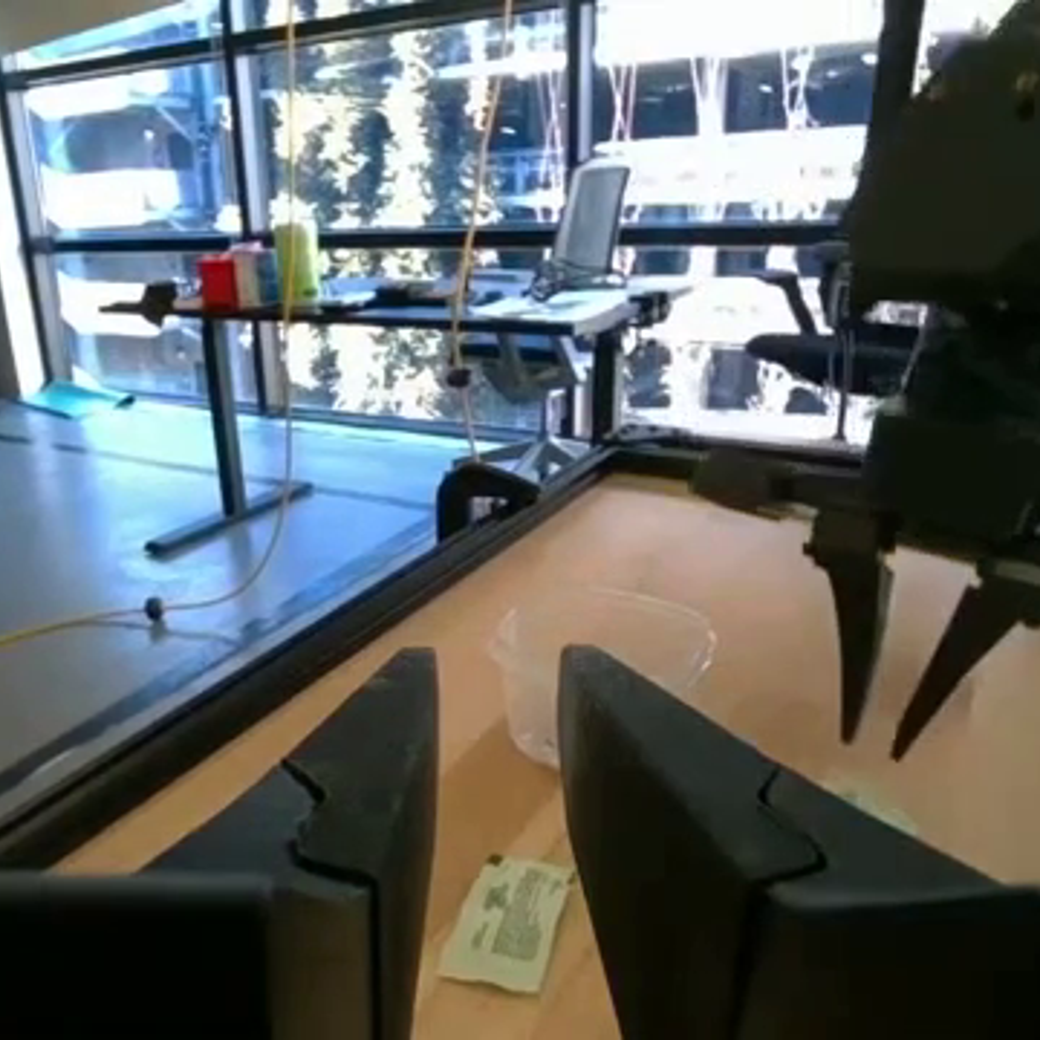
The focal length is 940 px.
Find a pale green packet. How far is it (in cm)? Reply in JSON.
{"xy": [498, 949], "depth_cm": 31.2}
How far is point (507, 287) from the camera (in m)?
2.56
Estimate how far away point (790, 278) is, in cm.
294.9
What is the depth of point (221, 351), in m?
3.00
